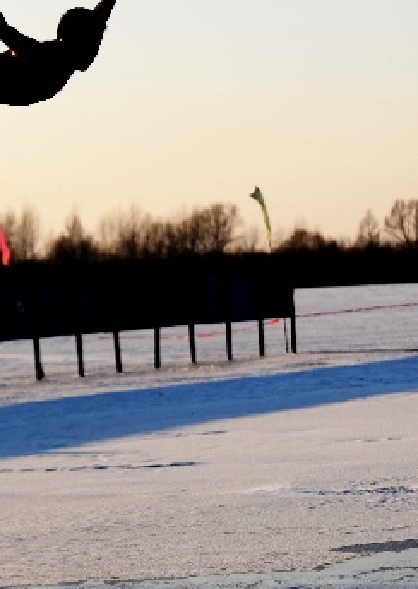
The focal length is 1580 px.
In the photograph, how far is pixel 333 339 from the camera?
42.5 metres

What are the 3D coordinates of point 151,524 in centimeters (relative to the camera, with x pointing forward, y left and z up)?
(1390, 50, -202)

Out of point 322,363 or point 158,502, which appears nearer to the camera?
point 158,502

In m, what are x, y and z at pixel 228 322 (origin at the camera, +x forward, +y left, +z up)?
(36.16, -0.45, -0.65)

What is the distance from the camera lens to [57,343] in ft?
172

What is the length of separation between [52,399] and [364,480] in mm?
12429

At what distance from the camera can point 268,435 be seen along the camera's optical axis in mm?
20525

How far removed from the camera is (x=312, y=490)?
50.7 feet

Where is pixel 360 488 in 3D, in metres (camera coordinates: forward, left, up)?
(15.36, -1.47, -1.88)

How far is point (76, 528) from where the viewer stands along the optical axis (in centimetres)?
1397

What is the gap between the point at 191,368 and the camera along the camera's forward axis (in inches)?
1329

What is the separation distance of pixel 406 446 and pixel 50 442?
17.6ft

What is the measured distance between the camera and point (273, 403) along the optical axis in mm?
24949

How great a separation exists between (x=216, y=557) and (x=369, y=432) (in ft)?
26.7

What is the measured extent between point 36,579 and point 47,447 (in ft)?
29.6

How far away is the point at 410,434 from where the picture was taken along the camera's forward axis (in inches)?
779

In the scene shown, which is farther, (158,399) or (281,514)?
(158,399)

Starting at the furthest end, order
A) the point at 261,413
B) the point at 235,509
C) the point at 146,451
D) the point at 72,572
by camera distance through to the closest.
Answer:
the point at 261,413
the point at 146,451
the point at 235,509
the point at 72,572

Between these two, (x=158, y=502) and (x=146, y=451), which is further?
(x=146, y=451)

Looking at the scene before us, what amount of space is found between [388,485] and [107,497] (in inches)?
109

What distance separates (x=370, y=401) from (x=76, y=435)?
473 cm

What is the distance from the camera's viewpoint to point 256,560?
12.1 metres

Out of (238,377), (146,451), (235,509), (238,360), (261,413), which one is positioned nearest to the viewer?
(235,509)
